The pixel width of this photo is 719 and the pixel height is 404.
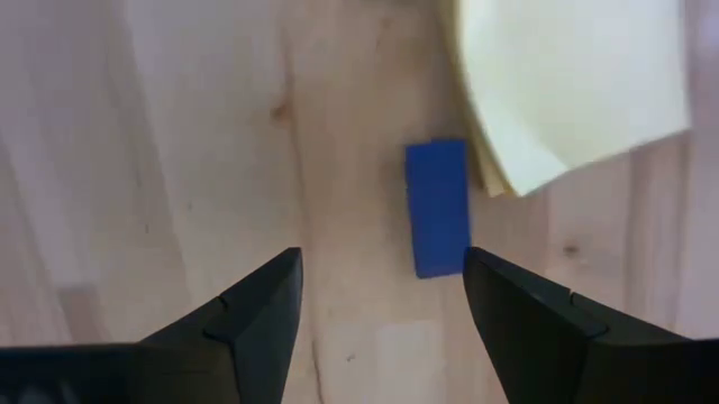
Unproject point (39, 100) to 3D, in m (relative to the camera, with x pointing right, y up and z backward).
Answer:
(-0.093, 0.030, -0.106)

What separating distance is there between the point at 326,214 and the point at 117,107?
0.234 ft

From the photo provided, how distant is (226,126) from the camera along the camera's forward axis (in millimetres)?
114

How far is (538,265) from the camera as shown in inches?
5.37

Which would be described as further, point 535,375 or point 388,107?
point 388,107

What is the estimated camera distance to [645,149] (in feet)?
0.426

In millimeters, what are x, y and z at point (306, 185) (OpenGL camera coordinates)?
(-17, 6, -120)

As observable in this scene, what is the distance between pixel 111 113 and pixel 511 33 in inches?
4.96

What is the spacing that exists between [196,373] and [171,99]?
3.59 inches

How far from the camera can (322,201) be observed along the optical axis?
12.2cm

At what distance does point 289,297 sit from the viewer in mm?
85

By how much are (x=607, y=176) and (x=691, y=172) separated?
0.111ft

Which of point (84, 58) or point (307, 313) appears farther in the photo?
point (307, 313)

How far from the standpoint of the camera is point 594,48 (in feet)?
0.389

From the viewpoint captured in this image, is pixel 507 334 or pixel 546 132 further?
pixel 546 132

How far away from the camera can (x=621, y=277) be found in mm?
141

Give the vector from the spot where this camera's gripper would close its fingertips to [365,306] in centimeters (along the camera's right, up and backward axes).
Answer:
(-0.8, -1.9, -2.4)

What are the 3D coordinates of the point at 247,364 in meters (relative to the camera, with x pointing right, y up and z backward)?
(-0.019, -0.027, -0.062)

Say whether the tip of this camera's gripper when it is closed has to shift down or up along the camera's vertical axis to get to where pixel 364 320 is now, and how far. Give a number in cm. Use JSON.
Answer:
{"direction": "down", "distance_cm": 2.5}

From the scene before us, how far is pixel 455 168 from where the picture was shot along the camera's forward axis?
123mm

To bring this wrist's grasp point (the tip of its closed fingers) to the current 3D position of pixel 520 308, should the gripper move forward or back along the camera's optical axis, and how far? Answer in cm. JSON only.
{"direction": "back", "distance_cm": 3.1}

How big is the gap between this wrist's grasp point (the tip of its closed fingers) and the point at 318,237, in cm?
3.0

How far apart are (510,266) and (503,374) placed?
1.01 inches

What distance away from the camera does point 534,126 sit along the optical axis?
0.124 metres

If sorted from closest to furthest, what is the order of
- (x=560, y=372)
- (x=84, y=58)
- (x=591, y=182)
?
(x=560, y=372) → (x=84, y=58) → (x=591, y=182)

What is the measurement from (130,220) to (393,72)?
9.6 cm

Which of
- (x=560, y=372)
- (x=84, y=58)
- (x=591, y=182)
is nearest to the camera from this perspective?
(x=560, y=372)
